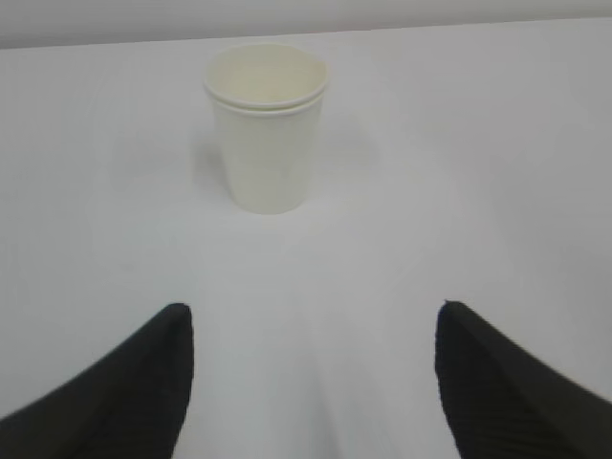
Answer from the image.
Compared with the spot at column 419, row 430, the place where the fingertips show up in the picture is higher.
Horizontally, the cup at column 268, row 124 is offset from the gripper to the left.
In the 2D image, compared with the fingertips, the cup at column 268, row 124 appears higher.
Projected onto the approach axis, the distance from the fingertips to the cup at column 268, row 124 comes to 15.1 centimetres.
